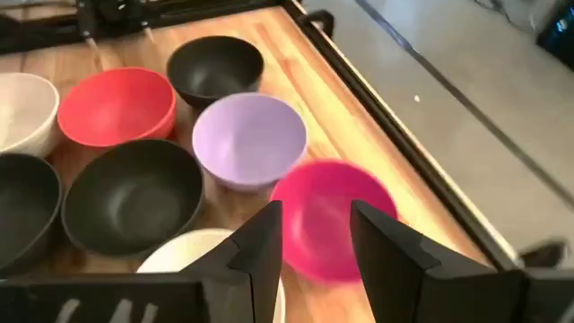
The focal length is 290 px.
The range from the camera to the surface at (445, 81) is 2065 mm.
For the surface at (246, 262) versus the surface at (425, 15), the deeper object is the surface at (425, 15).
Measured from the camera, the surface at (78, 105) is 416 mm away.
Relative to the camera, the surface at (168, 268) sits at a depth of 303 mm.
